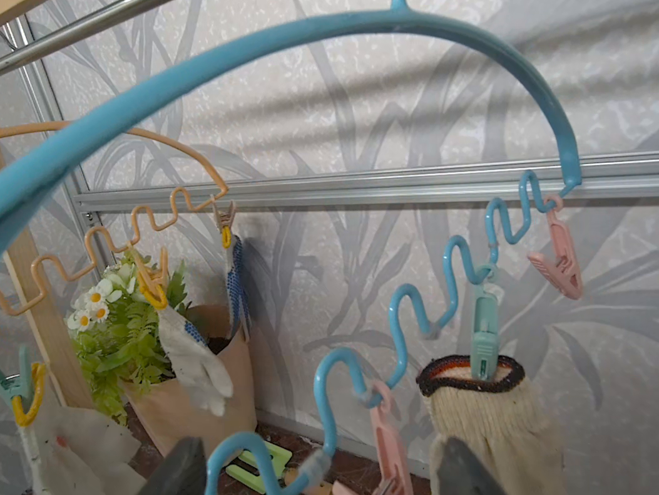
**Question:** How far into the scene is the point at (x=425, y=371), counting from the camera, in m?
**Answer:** 0.215 m

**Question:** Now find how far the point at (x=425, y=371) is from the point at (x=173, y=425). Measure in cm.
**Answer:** 50.8 cm

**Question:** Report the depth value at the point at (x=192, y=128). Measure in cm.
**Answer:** 61.5 cm

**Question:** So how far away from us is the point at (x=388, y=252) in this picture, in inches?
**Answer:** 21.0 in

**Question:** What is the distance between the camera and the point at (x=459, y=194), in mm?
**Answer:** 416 mm

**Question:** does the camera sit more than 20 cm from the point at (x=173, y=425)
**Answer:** yes

